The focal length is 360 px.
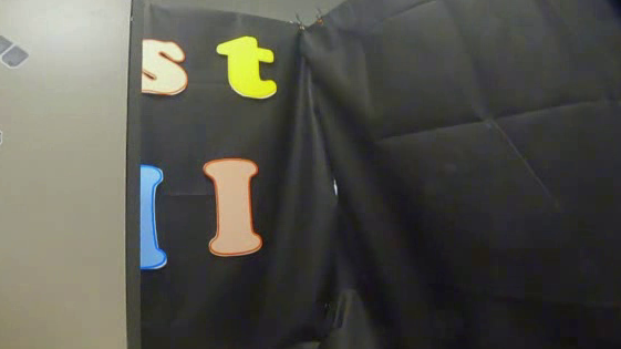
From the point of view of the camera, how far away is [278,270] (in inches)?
40.68

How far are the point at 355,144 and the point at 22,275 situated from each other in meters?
0.865

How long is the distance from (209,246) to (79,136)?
0.680 metres

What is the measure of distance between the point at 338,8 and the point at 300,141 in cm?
53.3

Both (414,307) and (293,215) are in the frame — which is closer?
(414,307)

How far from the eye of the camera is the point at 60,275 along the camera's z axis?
27.5cm

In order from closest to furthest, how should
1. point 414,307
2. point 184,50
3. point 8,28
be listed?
point 8,28, point 414,307, point 184,50

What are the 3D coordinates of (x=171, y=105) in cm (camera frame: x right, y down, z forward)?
(-38.6, -23.5, 95.8)

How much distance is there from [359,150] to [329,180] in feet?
0.595

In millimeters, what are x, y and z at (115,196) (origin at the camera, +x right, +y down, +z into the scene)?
(-200, 23, 327)

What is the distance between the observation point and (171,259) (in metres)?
0.857

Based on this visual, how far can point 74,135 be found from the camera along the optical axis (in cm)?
30.8

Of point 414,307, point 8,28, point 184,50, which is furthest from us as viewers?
point 184,50

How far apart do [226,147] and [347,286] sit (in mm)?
585

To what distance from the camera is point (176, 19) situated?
1056 mm

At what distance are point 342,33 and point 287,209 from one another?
25.73 inches

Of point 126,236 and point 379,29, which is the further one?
point 379,29

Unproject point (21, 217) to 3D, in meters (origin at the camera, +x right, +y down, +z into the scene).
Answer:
(-0.277, 0.041, 0.258)

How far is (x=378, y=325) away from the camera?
0.879 metres

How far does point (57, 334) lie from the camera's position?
0.260 m

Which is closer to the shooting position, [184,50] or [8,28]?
[8,28]

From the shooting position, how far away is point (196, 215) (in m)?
0.923

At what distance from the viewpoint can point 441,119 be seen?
72.1cm
